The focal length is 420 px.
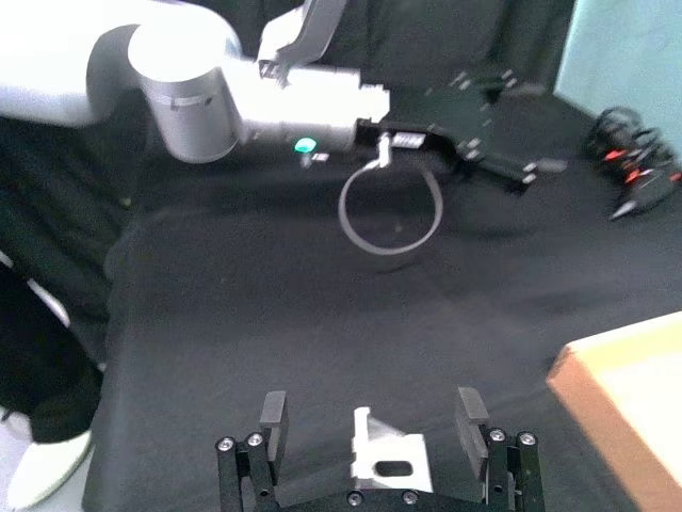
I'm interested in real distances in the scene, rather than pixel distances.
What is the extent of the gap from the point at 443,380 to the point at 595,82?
90.3cm

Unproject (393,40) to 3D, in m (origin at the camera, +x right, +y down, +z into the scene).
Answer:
(0.098, -0.396, 0.761)

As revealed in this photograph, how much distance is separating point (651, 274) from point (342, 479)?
0.307 m

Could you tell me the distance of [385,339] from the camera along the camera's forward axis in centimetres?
29.9

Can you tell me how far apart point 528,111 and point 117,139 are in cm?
70.5

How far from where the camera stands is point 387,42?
76.2cm

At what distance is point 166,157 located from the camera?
1.586ft

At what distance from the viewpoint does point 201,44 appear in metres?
0.273

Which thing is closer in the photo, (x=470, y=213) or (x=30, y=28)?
(x=30, y=28)

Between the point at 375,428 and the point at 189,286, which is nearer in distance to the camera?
the point at 375,428

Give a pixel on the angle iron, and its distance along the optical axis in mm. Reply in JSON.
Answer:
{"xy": [386, 459], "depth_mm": 230}

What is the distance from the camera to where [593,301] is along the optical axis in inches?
12.89

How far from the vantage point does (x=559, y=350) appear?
11.54 inches

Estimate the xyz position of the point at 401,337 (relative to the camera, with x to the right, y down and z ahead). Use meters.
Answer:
(0.043, 0.057, 0.300)

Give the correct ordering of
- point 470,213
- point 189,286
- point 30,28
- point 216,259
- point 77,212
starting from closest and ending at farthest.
point 30,28
point 189,286
point 216,259
point 470,213
point 77,212

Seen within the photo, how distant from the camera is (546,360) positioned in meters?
0.287

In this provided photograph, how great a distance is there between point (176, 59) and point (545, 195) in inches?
14.36

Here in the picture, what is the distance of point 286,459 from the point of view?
23.6cm
